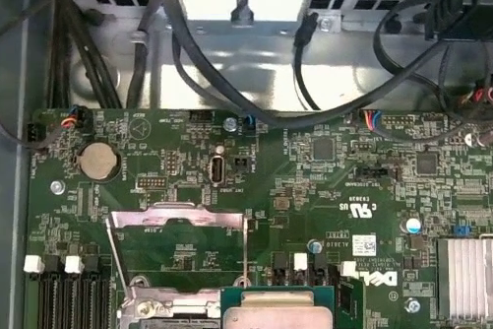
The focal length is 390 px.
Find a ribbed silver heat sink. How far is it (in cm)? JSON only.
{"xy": [483, 279], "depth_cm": 20.4}
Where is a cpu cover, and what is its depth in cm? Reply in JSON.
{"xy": [177, 213], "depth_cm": 21.4}
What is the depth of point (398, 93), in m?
0.232
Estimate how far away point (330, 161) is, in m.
0.217
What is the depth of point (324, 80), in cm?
23.3
